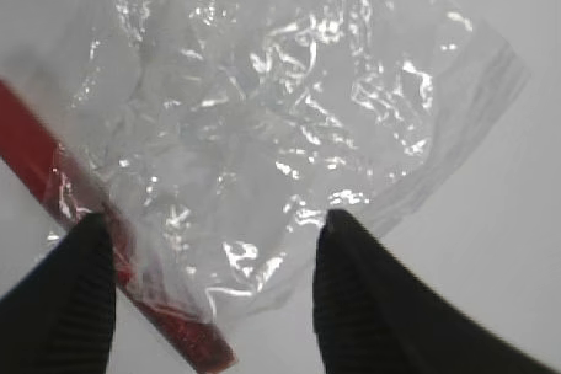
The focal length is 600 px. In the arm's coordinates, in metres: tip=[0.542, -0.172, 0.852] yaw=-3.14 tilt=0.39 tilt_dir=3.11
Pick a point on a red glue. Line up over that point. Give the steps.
Red glue: pixel (20, 133)
Going straight down, the gripper lands at: (125, 102)
Error right in the image ≈ -0.030 m
Error up in the image ≈ 0.001 m
Image right, in the arm's axes = (cos(yaw), sin(yaw)) = (cos(-3.14), sin(-3.14)) = (-1.000, -0.002)
Image up, in the arm's axes = (-sin(yaw), cos(yaw)) = (0.002, -1.000)
Move = error right * image right + error up * image up = -0.030 * (-1.000, -0.002) + 0.001 * (0.002, -1.000) = (0.030, -0.001) m
New position = tip + move = (0.542, -0.172) + (0.030, -0.001) = (0.572, -0.173) m
Distance to move = sqrt(0.030^2 + (-0.001)^2) = 0.030 m
Lined up already (within 0.02 m)? 0.030 >= 0.02, so no
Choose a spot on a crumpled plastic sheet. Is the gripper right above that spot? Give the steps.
Crumpled plastic sheet: pixel (279, 112)
Going straight down, the gripper lands at: (125, 102)
Error right in the image ≈ 0.049 m
Error up in the image ≈ -0.010 m
Image right, in the arm's axes = (cos(yaw), sin(yaw)) = (cos(-3.14), sin(-3.14)) = (-1.000, -0.002)
Image up, in the arm's axes = (-sin(yaw), cos(yaw)) = (0.002, -1.000)
Move = error right * image right + error up * image up = 0.049 * (-1.000, -0.002) + (-0.010) * (0.002, -1.000) = (-0.049, 0.010) m
New position = tip + move = (0.542, -0.172) + (-0.049, 0.010) = (0.493, -0.162) m
Distance to move = sqrt((-0.049)^2 + 0.010^2) = 0.050 m
Lined up (within 0.02 m)? 0.050 >= 0.02, so no
